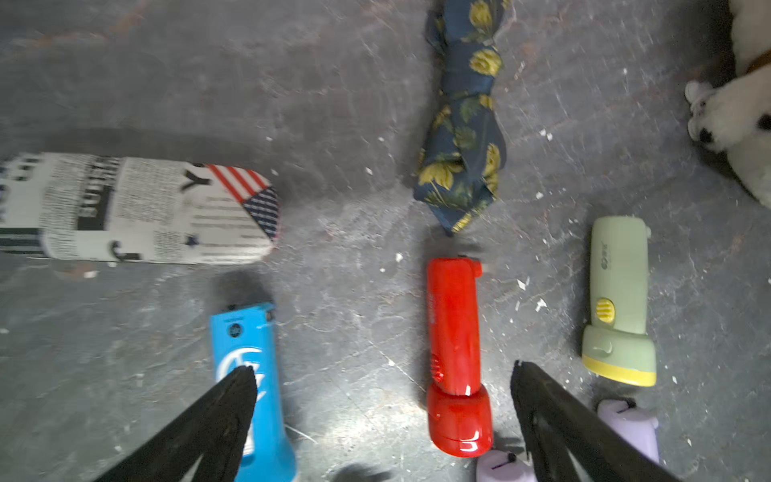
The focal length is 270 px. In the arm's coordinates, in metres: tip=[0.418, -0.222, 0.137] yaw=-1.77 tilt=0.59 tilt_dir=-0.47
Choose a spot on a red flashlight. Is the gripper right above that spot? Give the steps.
Red flashlight: pixel (455, 354)
Spot straight below the gripper: (359, 315)
Error right in the picture ~ 0.063 m
Error up in the picture ~ -0.021 m
Picture right, in the arm's axes = (cos(yaw), sin(yaw)) = (cos(-1.77), sin(-1.77)) = (-0.198, -0.980)
Picture up, in the arm's axes = (-sin(yaw), cos(yaw)) = (0.980, -0.198)
Move = error right * picture right + error up * picture up = 0.063 * (-0.198, -0.980) + (-0.021) * (0.980, -0.198) = (-0.033, -0.058) m
Target = tip + move = (0.418, -0.222) + (-0.033, -0.058) = (0.385, -0.280) m
Length of the move = sqrt((-0.033)**2 + (-0.058)**2) = 0.067 m
Lined up (within 0.02 m)? 0.067 >= 0.02, so no
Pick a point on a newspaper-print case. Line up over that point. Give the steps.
Newspaper-print case: pixel (145, 209)
Spot straight below the gripper: (359, 315)
Error right in the picture ~ -0.126 m
Error up in the picture ~ 0.066 m
Picture right, in the arm's axes = (cos(yaw), sin(yaw)) = (cos(-1.77), sin(-1.77)) = (-0.198, -0.980)
Picture up, in the arm's axes = (-sin(yaw), cos(yaw)) = (0.980, -0.198)
Move = error right * picture right + error up * picture up = -0.126 * (-0.198, -0.980) + 0.066 * (0.980, -0.198) = (0.090, 0.110) m
Target = tip + move = (0.418, -0.222) + (0.090, 0.110) = (0.508, -0.112) m
Length of the move = sqrt(0.090**2 + 0.110**2) = 0.142 m
Lined up to begin with (within 0.02 m)? 0.142 >= 0.02, so no
